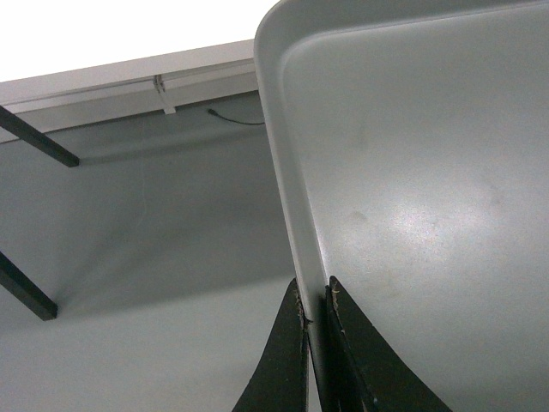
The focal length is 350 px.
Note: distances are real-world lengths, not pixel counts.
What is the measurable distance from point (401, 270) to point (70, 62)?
364 millimetres

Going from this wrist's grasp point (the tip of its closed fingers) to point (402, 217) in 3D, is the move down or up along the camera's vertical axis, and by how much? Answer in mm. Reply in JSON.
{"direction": "up", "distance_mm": 21}

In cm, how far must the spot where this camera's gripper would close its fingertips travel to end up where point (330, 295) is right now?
1.6

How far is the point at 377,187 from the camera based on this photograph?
116 mm

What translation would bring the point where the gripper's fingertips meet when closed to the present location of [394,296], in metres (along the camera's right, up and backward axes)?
(0.025, -0.003, -0.002)

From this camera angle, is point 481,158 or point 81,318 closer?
point 481,158

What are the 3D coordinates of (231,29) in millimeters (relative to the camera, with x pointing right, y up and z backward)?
(-49, 180, -342)

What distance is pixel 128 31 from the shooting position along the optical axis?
13.86 inches

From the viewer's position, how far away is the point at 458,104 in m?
0.13

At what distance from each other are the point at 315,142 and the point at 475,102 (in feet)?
0.20

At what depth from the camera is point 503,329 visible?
0.10 meters

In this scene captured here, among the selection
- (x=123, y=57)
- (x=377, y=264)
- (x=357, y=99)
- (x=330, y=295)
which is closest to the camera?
(x=330, y=295)

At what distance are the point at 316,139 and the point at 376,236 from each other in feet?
0.14

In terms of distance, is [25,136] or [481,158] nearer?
[481,158]

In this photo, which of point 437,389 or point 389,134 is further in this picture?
point 389,134

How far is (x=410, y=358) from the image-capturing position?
0.10 metres

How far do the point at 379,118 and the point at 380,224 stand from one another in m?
0.04

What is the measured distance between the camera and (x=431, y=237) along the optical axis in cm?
10.8

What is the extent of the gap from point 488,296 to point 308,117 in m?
0.09

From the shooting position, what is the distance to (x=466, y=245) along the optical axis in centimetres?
10.7

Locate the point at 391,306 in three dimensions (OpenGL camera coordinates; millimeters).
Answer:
(32, -28, -101)

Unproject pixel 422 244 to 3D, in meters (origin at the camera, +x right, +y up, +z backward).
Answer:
(0.044, -0.010, -0.107)

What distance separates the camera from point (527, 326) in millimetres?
99

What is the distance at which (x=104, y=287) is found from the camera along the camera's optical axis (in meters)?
1.02

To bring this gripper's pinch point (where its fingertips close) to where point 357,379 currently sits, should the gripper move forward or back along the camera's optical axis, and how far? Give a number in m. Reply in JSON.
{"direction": "back", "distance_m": 0.032}

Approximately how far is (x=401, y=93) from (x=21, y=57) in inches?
14.92

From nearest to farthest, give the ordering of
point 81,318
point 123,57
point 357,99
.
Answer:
point 357,99
point 123,57
point 81,318
